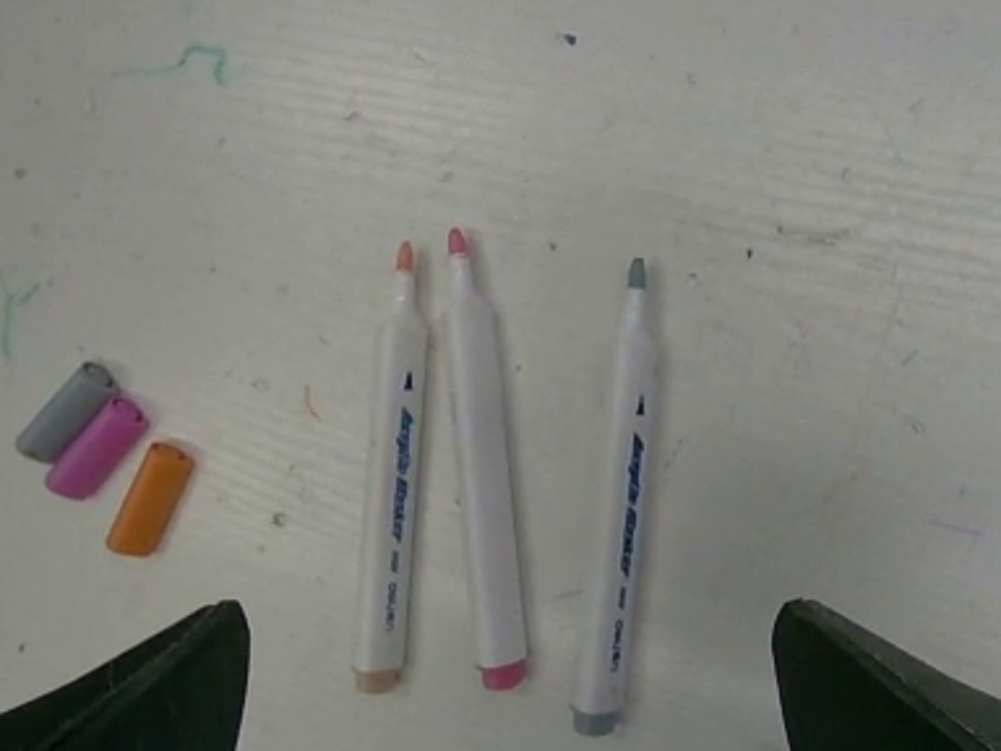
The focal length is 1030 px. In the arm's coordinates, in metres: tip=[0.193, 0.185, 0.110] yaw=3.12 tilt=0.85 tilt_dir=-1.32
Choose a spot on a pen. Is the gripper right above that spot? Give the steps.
Pen: pixel (621, 486)
Going straight down, the gripper lands at: (635, 504)
Gap right in the picture ~ -0.003 m
Gap up in the picture ~ 0.004 m
Picture right, in the arm's axes = (cos(yaw), sin(yaw)) = (cos(3.12), sin(3.12)) = (-1.000, 0.022)
Picture up, in the arm's axes = (-sin(yaw), cos(yaw)) = (-0.022, -1.000)
Move = gap right * picture right + gap up * picture up = -0.003 * (-1.000, 0.022) + 0.004 * (-0.022, -1.000) = (0.003, -0.004) m
Target = tip + move = (0.193, 0.185) + (0.003, -0.004) = (0.196, 0.181) m
Length of the move = sqrt(0.003**2 + (-0.004)**2) = 0.005 m
Lined up (within 0.02 m)? 0.005 < 0.02, so yes
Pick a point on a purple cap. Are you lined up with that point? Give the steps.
Purple cap: pixel (118, 426)
Going straight down, the gripper lands at: (635, 504)
Gap right in the picture ~ -0.139 m
Gap up in the picture ~ 0.016 m
Picture right, in the arm's axes = (cos(yaw), sin(yaw)) = (cos(3.12), sin(3.12)) = (-1.000, 0.022)
Picture up, in the arm's axes = (-sin(yaw), cos(yaw)) = (-0.022, -1.000)
Move = gap right * picture right + gap up * picture up = -0.139 * (-1.000, 0.022) + 0.016 * (-0.022, -1.000) = (0.139, -0.019) m
Target = tip + move = (0.193, 0.185) + (0.139, -0.019) = (0.332, 0.166) m
Length of the move = sqrt(0.139**2 + (-0.019)**2) = 0.140 m
Lined up (within 0.02 m)? 0.140 >= 0.02, so no
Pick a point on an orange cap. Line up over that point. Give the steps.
Orange cap: pixel (165, 473)
Going straight down, the gripper lands at: (635, 504)
Gap right in the picture ~ -0.124 m
Gap up in the picture ~ 0.004 m
Picture right, in the arm's axes = (cos(yaw), sin(yaw)) = (cos(3.12), sin(3.12)) = (-1.000, 0.022)
Picture up, in the arm's axes = (-sin(yaw), cos(yaw)) = (-0.022, -1.000)
Move = gap right * picture right + gap up * picture up = -0.124 * (-1.000, 0.022) + 0.004 * (-0.022, -1.000) = (0.124, -0.007) m
Target = tip + move = (0.193, 0.185) + (0.124, -0.007) = (0.317, 0.178) m
Length of the move = sqrt(0.124**2 + (-0.007)**2) = 0.124 m
Already lined up (within 0.02 m)? 0.124 >= 0.02, so no
